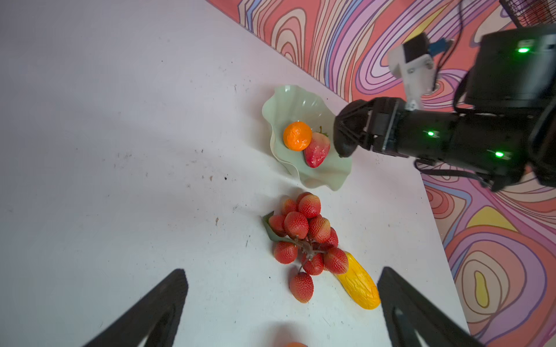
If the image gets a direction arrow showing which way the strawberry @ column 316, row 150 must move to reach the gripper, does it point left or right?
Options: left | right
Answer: left
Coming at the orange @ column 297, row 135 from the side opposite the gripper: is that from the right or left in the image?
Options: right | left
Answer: right
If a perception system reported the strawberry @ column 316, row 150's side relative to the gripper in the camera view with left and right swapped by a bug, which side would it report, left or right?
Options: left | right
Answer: left
